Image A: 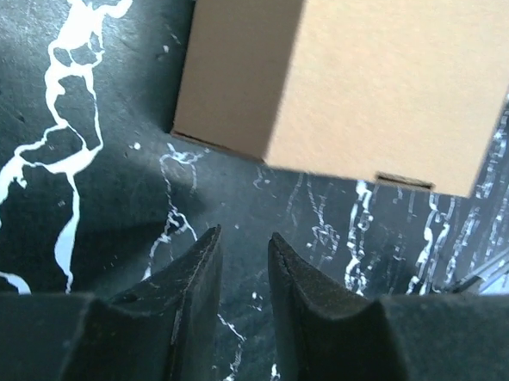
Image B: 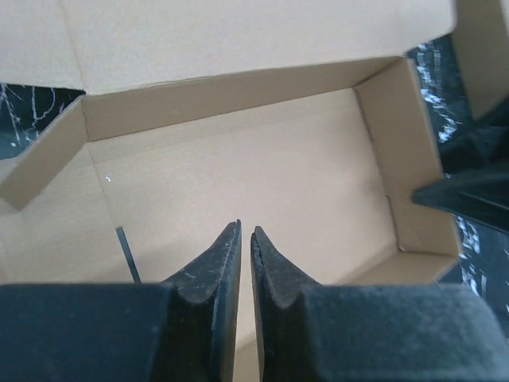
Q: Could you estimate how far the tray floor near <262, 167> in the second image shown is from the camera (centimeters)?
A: 26.1
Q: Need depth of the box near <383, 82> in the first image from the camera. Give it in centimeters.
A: 12.2
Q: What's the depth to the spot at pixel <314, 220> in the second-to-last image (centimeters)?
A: 22.3
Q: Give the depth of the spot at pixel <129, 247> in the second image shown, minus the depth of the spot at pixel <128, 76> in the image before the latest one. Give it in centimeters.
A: 8.6
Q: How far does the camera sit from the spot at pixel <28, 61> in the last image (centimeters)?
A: 14.5
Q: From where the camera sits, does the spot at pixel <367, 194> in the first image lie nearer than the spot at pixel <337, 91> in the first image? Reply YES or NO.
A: NO
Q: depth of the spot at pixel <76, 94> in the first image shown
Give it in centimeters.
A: 11.5
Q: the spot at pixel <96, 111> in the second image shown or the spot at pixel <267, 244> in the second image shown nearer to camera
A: spot at pixel <267, 244> in the second image shown
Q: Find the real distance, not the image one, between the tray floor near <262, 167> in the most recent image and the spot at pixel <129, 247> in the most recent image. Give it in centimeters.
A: 12.1
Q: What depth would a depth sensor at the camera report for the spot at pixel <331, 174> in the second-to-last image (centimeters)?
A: 11.8
